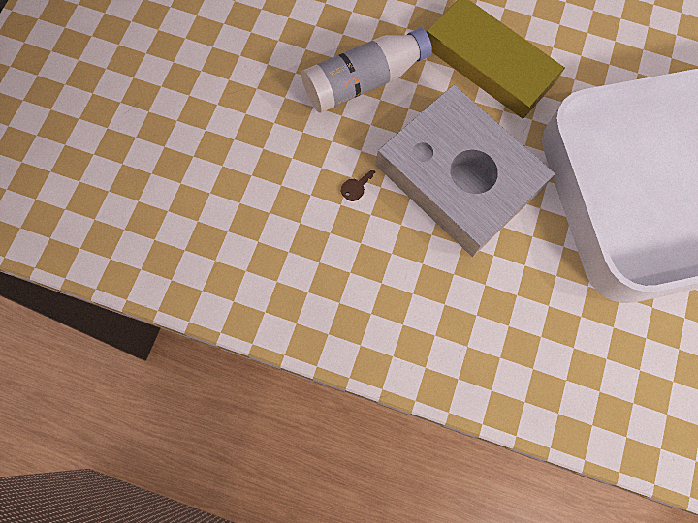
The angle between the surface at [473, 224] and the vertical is 90°.
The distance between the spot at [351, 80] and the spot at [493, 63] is 5.9 in.
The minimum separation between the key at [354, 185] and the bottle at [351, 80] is 2.9 in.
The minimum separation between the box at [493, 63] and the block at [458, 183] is 1.4 in.
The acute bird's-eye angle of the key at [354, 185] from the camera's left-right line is 42°.
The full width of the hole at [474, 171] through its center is 1.8 in.
